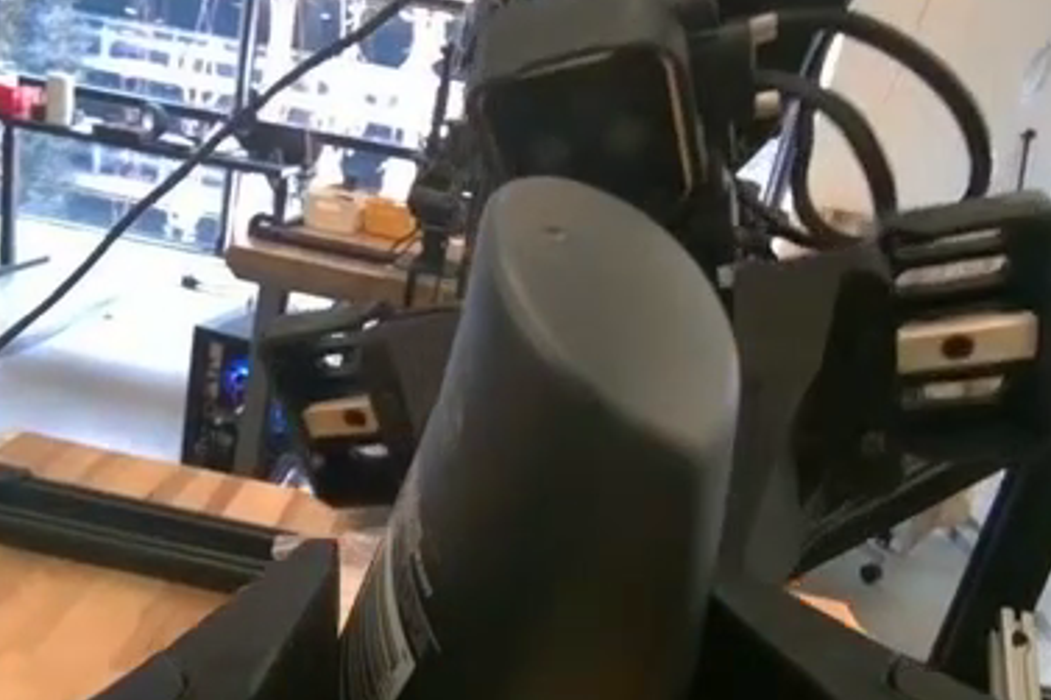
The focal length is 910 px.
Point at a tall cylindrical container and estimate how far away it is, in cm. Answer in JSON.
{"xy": [522, 628], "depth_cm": 7.9}
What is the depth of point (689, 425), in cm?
7.4
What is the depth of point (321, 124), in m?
4.252
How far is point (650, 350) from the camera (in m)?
0.078
